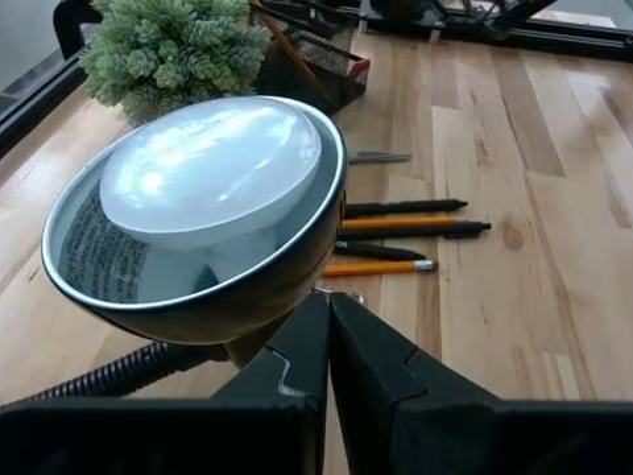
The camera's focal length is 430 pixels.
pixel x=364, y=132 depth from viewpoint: 465 millimeters
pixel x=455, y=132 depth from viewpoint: 480 millimeters
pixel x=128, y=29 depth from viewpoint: 318 millimeters
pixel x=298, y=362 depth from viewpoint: 67 millimeters
